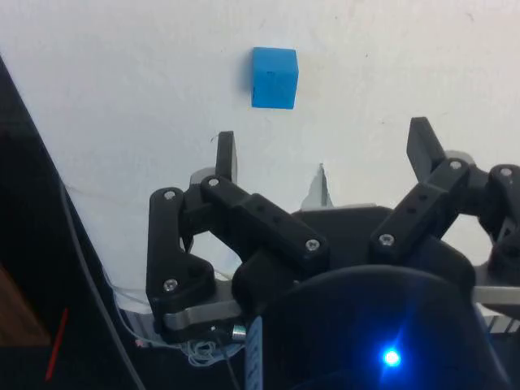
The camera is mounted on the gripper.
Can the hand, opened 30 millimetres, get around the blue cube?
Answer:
No.
